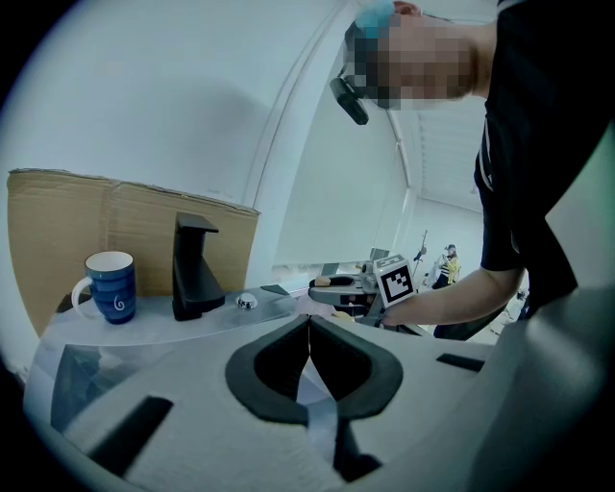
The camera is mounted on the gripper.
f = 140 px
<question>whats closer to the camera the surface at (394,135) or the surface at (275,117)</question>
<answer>The surface at (275,117).</answer>
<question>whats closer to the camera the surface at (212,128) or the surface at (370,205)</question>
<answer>The surface at (212,128).</answer>
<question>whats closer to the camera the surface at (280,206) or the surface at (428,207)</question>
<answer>The surface at (280,206).</answer>
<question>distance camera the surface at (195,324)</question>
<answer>~0.190 m.</answer>
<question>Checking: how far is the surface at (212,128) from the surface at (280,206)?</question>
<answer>~0.256 m.</answer>
